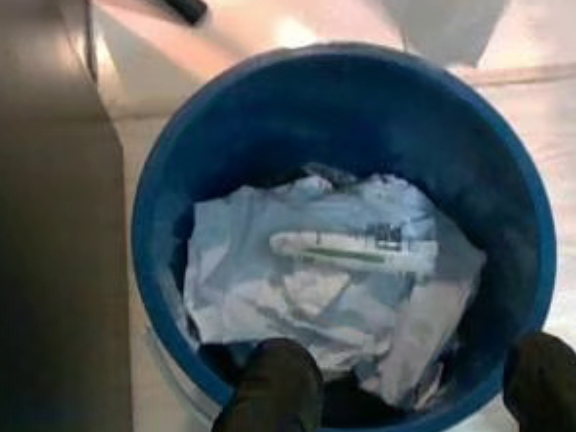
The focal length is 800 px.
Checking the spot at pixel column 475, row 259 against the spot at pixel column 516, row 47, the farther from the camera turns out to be the spot at pixel column 516, row 47.
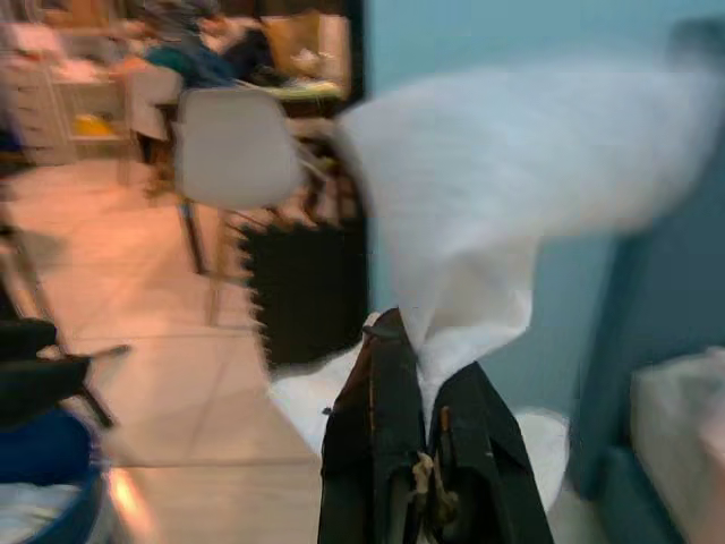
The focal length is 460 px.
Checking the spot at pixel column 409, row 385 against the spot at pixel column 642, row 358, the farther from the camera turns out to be the spot at pixel column 642, row 358.
